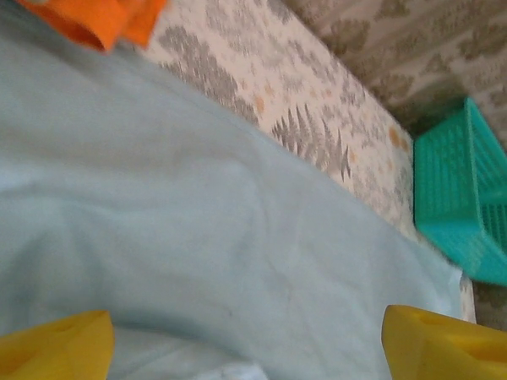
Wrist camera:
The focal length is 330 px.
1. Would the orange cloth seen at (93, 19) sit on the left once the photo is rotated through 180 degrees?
No
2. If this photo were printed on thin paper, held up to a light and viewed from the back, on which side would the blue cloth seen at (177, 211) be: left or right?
Right
